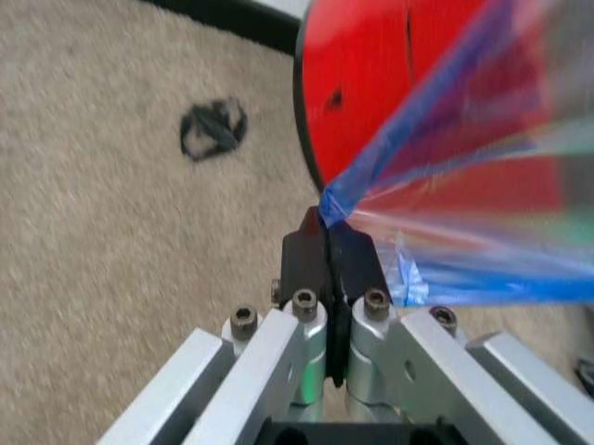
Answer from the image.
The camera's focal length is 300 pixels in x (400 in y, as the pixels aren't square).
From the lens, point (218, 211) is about 38.0 centimetres away.
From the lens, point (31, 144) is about 31.7 centimetres away.
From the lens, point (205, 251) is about 35.8 centimetres away.
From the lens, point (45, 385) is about 26.8 centimetres away.
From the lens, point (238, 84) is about 44.3 centimetres away.
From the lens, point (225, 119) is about 41.9 centimetres away.
